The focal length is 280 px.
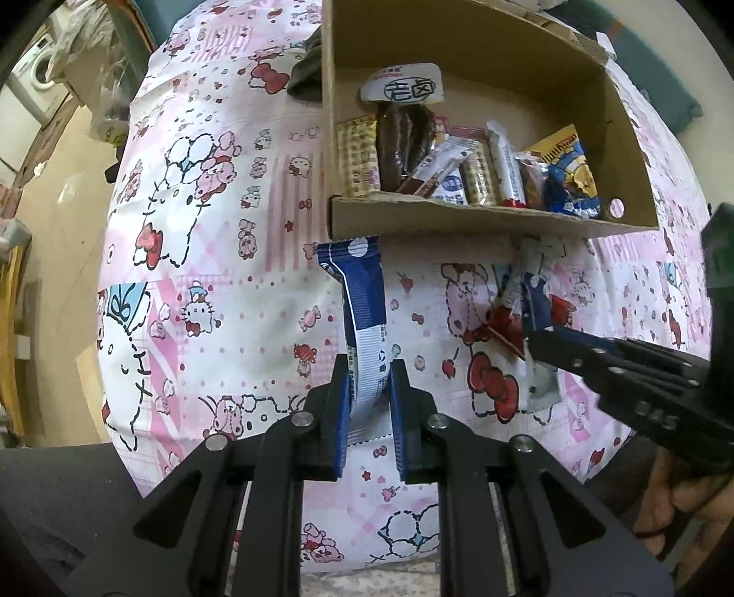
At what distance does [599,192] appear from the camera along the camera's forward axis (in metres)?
0.211

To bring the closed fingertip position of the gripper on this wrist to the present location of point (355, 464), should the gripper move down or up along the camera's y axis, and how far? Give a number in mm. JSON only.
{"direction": "down", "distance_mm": 76}

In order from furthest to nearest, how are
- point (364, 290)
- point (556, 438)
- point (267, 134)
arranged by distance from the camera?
point (267, 134)
point (556, 438)
point (364, 290)

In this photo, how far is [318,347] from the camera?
18.1 centimetres

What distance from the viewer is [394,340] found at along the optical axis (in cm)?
18.9

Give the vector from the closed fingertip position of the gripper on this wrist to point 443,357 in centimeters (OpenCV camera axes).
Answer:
(5.3, 1.0, 6.0)

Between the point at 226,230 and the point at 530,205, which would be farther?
the point at 530,205

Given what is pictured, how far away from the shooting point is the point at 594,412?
0.186 meters

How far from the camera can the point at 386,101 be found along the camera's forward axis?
0.648 feet

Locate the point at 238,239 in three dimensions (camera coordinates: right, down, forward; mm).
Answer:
(-94, -39, 187)

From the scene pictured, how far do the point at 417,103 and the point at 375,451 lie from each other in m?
0.267

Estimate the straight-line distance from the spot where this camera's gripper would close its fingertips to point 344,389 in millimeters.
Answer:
36

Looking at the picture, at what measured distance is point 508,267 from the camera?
0.216 metres

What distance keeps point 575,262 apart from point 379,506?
11.00 inches

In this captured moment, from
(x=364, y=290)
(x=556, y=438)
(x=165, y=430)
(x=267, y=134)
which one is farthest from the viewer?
(x=267, y=134)

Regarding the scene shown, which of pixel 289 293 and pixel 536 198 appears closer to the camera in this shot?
pixel 289 293

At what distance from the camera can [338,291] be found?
0.192 m

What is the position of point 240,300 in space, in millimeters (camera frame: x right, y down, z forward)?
(-89, 4, 180)

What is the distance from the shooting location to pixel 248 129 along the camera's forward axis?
0.214 m

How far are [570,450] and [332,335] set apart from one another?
0.763 ft

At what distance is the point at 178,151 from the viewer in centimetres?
19.9

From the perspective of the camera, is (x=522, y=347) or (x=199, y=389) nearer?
(x=199, y=389)

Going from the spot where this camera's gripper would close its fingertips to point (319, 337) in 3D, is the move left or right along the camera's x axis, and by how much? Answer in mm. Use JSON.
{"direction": "left", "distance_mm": 33}

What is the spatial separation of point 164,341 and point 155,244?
8.1 cm

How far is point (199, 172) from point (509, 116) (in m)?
0.305

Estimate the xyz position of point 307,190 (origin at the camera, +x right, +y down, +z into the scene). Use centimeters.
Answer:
(-4.7, -8.0, 20.4)

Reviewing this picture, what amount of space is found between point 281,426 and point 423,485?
0.466 feet
